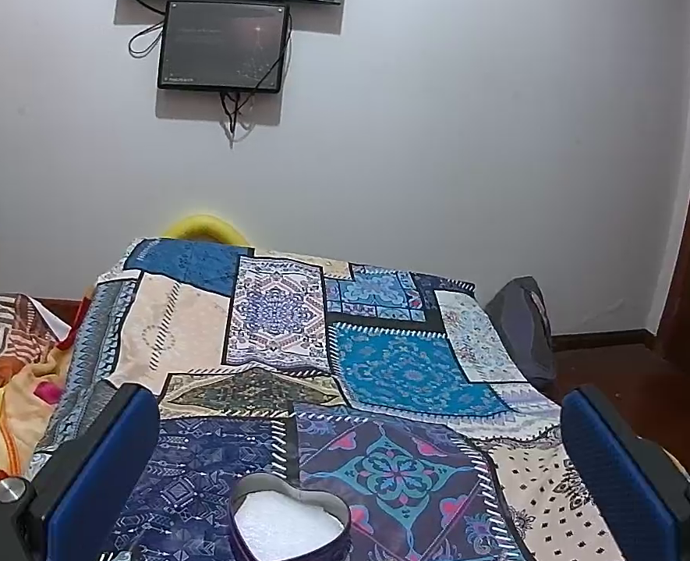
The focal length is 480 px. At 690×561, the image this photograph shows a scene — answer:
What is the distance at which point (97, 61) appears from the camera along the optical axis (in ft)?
4.343

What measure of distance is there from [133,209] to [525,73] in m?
1.504

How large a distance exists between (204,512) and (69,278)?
4.900ft

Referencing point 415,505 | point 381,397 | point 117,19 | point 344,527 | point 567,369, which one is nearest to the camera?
point 344,527

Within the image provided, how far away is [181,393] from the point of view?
1.921ft

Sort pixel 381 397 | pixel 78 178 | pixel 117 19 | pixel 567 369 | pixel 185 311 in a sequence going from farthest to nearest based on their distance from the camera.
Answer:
pixel 567 369 → pixel 78 178 → pixel 117 19 → pixel 185 311 → pixel 381 397

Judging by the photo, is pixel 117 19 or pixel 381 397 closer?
pixel 381 397

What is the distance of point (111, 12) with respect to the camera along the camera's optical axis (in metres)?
1.274

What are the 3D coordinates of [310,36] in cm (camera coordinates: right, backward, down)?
(-11.8, -143.0, -80.0)

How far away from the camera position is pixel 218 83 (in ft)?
4.472

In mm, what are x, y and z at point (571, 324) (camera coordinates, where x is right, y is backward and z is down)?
(1037, -2029, 211)

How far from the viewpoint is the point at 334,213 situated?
5.434ft

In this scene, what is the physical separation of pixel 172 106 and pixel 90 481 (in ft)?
5.150

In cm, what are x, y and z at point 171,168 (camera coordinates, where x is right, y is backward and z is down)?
(-58.5, -150.1, -36.7)

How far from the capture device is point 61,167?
1417mm

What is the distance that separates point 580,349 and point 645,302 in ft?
1.525

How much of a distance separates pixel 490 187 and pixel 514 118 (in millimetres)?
282

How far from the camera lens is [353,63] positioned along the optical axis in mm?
1485

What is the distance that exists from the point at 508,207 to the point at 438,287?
3.028 ft

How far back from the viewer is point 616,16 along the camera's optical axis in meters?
1.563

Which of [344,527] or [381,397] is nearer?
[344,527]

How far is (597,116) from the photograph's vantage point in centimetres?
170.0

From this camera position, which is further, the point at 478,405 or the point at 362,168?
the point at 362,168
